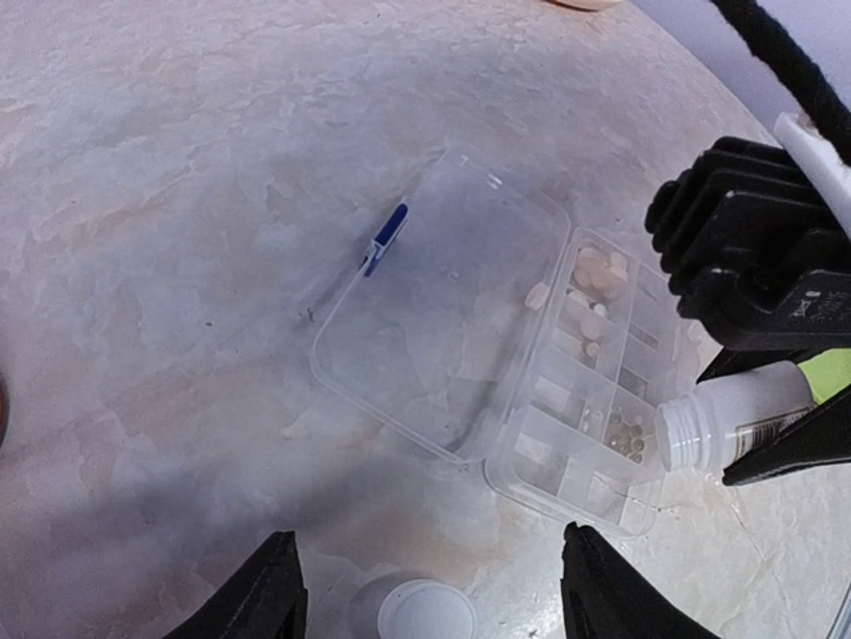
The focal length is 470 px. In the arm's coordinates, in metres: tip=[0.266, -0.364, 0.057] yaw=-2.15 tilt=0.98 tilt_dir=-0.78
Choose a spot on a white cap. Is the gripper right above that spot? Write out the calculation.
White cap: at (423, 609)
Going straight down, the gripper lands at: (387, 553)
Offset right in the image ≈ 0.012 m
Offset up in the image ≈ -0.018 m
Image right, in the arm's axes = (cos(yaw), sin(yaw)) = (cos(-2.15), sin(-2.15)) = (-0.547, -0.837)
Image up, in the arm's axes = (-sin(yaw), cos(yaw)) = (0.837, -0.547)
Move = offset right · image right + offset up · image up = 0.012 · (-0.547, -0.837) + (-0.018) · (0.837, -0.547) = (-0.022, 0.000) m
Target = tip + move = (0.266, -0.364) + (-0.022, 0.000) = (0.244, -0.364) m
Length of the move = √((-0.022)² + 0.000²) = 0.022 m
Lined up (within 0.02 m)? 0.022 ≥ 0.02, so no
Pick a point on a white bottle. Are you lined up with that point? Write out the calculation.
White bottle: at (734, 413)
Going straight down, the gripper lands at: (387, 553)
Offset right in the image ≈ 0.102 m
Offset up in the image ≈ 0.033 m
Image right, in the arm's axes = (cos(yaw), sin(yaw)) = (cos(-2.15), sin(-2.15)) = (-0.547, -0.837)
Image up, in the arm's axes = (-sin(yaw), cos(yaw)) = (0.837, -0.547)
Move = offset right · image right + offset up · image up = 0.102 · (-0.547, -0.837) + 0.033 · (0.837, -0.547) = (-0.028, -0.103) m
Target = tip + move = (0.266, -0.364) + (-0.028, -0.103) = (0.238, -0.467) m
Length of the move = √((-0.028)² + (-0.103)²) = 0.107 m
Lined up (within 0.02 m)? 0.107 ≥ 0.02, so no
